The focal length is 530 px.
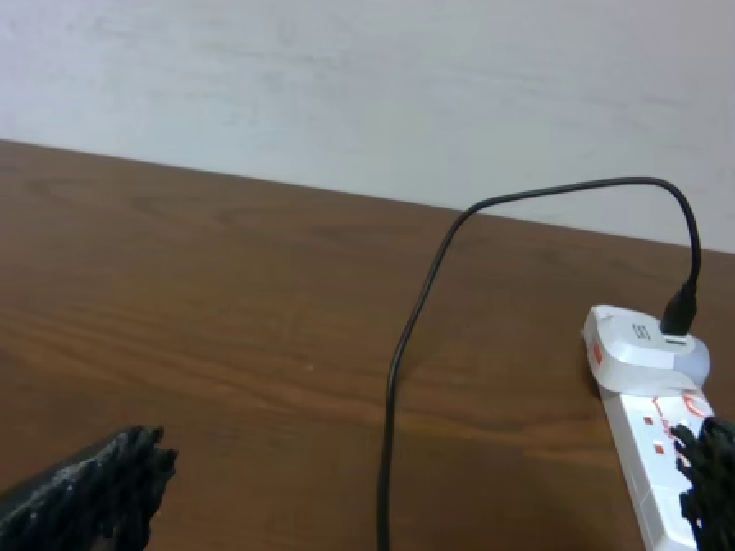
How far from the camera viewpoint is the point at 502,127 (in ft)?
1.812

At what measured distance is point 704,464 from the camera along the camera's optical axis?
3.33 inches

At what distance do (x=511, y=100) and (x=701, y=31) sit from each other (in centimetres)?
18.5

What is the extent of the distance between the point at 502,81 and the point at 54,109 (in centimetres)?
50.5

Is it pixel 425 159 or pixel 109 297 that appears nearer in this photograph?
pixel 109 297

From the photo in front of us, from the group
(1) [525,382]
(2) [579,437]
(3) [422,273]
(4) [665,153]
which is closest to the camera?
(2) [579,437]

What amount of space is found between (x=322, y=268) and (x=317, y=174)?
7.30 inches

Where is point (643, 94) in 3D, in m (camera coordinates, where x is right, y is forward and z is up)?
(0.278, 0.510, 0.182)

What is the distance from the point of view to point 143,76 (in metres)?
0.600

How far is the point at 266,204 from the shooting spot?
0.578m

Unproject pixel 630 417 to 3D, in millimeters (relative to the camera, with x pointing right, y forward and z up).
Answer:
(157, 302, -85)

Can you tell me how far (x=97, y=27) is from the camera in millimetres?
582

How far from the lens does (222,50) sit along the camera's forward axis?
0.569 m

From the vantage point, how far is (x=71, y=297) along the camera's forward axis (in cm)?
41.9

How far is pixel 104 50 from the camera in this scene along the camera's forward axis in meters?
0.594

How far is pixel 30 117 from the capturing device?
0.650m

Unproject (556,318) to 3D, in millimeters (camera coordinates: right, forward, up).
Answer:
(153, 418, -35)

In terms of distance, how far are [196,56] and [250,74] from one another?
0.060m

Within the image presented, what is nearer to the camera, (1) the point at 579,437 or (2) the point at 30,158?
(1) the point at 579,437

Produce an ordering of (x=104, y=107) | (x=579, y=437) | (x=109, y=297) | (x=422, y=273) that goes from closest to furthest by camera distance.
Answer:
(x=579, y=437)
(x=109, y=297)
(x=422, y=273)
(x=104, y=107)

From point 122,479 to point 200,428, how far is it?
9.68 inches

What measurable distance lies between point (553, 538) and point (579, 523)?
0.058 feet

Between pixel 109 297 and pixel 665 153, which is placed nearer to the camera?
pixel 109 297
